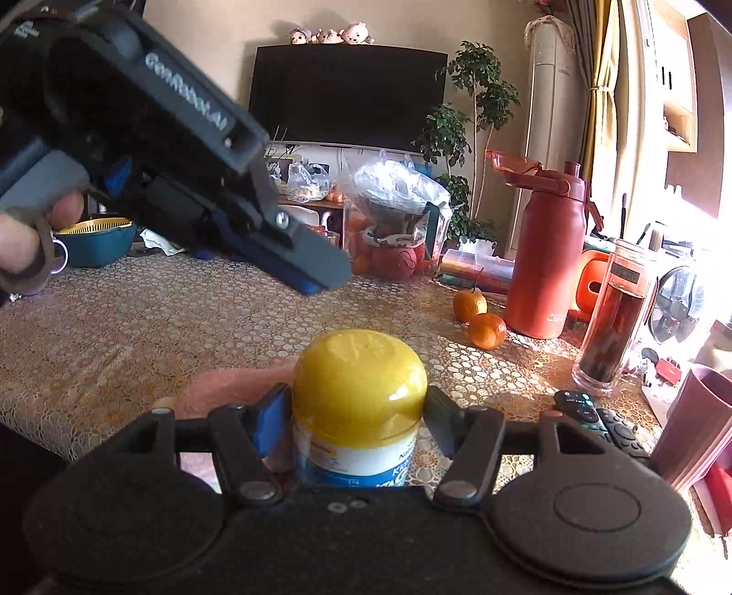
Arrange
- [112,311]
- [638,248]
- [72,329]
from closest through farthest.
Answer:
1. [638,248]
2. [72,329]
3. [112,311]

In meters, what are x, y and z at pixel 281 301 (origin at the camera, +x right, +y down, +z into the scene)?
(-0.109, -0.015, 0.472)

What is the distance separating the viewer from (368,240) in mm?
609

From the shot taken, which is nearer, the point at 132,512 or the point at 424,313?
the point at 132,512

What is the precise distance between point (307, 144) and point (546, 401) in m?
2.017

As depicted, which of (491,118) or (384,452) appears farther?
(491,118)

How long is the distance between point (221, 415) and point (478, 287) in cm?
60.5

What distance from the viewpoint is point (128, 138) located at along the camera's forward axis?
69 millimetres

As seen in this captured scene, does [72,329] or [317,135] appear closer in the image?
[72,329]

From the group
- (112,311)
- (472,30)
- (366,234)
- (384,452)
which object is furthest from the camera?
(472,30)

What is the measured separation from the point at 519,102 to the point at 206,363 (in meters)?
1.987

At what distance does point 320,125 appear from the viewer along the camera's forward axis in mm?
1807

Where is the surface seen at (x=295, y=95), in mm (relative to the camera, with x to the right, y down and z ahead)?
(-386, -1322, 1759)

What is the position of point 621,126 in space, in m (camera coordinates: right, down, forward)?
(1.253, -0.886, 1.076)

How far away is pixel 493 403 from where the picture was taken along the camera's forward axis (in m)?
0.301

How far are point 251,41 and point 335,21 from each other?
0.587 metres

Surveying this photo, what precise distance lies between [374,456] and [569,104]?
1.902 m

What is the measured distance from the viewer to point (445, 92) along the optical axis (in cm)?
160.6

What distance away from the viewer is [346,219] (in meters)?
0.653

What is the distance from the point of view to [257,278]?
547 mm

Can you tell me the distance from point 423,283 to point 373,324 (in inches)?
8.81

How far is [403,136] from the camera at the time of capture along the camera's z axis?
1730 millimetres

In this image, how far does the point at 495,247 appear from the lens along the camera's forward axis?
5.861 feet
